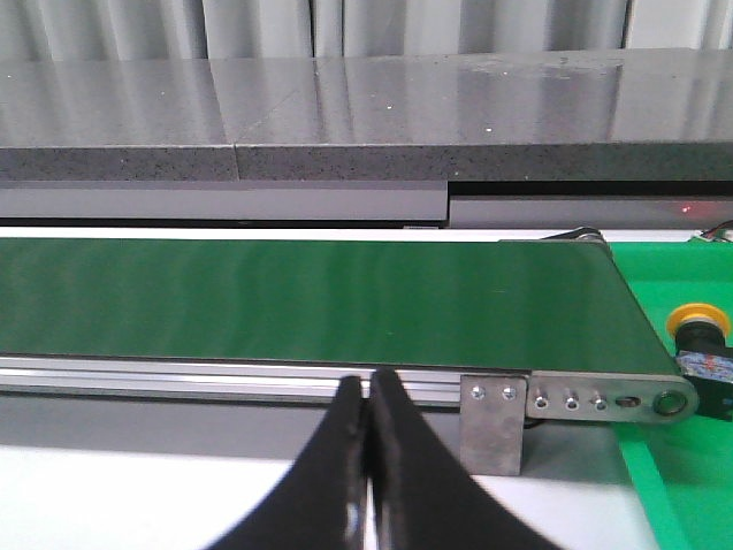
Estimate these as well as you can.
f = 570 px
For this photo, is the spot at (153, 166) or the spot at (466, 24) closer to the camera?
The nearer one is the spot at (153, 166).
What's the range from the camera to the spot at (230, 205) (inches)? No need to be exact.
The camera is 25 in from the spot at (230, 205).
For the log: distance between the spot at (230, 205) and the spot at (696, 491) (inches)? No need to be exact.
My estimate is 20 in.
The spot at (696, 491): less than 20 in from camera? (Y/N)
Y
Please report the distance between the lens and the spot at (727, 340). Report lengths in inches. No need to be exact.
17 in, roughly.
